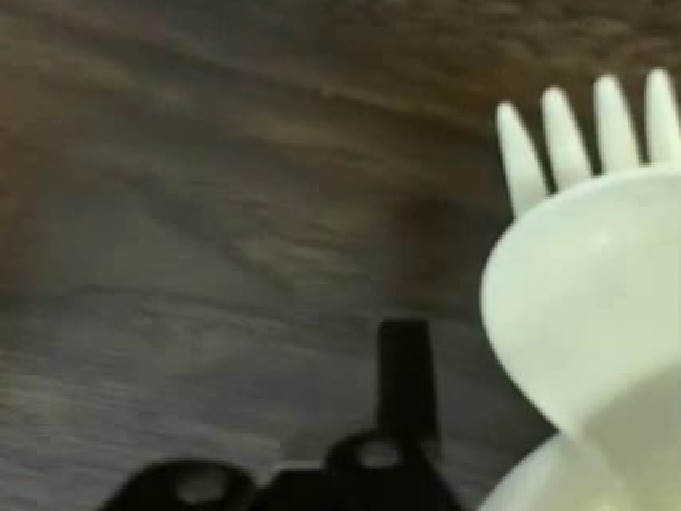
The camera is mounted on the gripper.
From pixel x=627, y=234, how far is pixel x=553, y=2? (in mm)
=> 32 mm
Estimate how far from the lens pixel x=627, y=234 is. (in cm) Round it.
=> 16 cm
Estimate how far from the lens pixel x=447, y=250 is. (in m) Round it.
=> 0.17 m
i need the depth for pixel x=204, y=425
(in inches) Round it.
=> 8 in
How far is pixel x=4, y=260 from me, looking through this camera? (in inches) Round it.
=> 7 in
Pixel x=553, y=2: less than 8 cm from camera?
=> no
